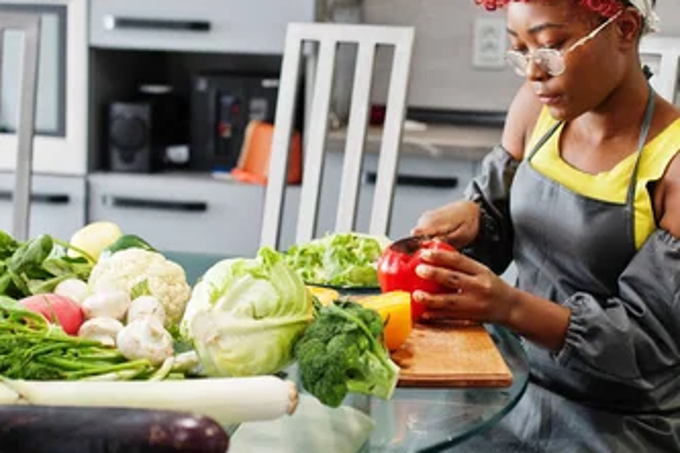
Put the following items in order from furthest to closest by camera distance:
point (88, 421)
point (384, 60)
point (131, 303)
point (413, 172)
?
point (384, 60) → point (413, 172) → point (131, 303) → point (88, 421)

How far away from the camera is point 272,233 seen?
235 cm

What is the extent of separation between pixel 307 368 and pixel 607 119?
0.65 meters

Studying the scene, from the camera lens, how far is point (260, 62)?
130 inches

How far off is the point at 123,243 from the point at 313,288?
26 centimetres

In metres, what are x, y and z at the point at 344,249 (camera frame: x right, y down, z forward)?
(0.01, 0.03, 1.67)

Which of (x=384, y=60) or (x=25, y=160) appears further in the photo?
(x=384, y=60)

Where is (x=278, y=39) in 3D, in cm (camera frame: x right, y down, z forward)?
(-15, -46, 289)

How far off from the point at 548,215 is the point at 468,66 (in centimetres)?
177

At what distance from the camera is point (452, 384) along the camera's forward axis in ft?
4.20

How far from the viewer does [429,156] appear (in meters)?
2.78

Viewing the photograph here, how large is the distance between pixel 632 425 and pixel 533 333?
8.9 inches

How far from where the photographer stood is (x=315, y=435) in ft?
3.68

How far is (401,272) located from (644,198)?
0.35 meters

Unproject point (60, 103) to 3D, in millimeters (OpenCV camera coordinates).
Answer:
(-723, -319, 3010)

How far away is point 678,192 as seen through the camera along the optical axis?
147cm

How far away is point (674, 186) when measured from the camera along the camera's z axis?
1479mm

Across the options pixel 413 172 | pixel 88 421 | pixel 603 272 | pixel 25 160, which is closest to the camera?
pixel 88 421

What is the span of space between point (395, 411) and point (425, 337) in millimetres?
222

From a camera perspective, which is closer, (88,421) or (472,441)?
(88,421)

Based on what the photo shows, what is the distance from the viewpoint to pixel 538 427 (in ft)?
5.10

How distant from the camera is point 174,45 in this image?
295 centimetres

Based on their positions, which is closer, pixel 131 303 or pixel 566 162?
pixel 131 303
